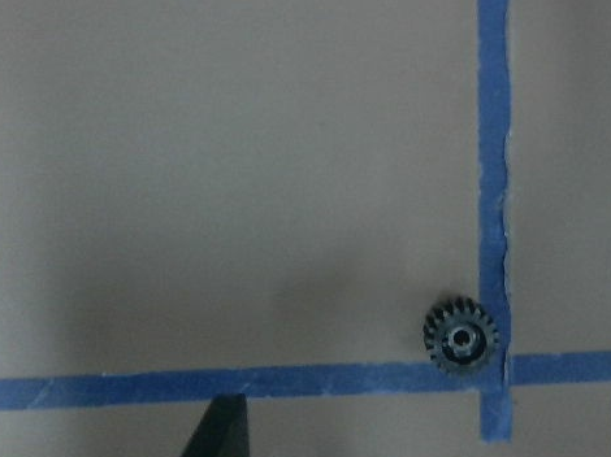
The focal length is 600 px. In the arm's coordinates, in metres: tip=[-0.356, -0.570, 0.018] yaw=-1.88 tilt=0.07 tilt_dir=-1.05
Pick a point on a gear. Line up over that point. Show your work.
Gear: at (459, 331)
Going straight down, the gripper lands at: (416, 366)
Gap right in the image ≈ 0.013 m
Gap up in the image ≈ 0.012 m
Image right, in the arm's axes = (cos(yaw), sin(yaw)) = (cos(-1.88), sin(-1.88)) = (-0.304, -0.953)
Image up, in the arm's axes = (-sin(yaw), cos(yaw)) = (0.953, -0.304)
Move = gap right × image right + gap up × image up = 0.013 × (-0.304, -0.953) + 0.012 × (0.953, -0.304) = (0.007, -0.016) m
Goal = tip + move = (-0.356, -0.570) + (0.007, -0.016) = (-0.349, -0.586) m
Distance to move = √(0.007² + (-0.016)²) = 0.017 m
Already lined up (within 0.02 m)? 0.017 < 0.02, so yes
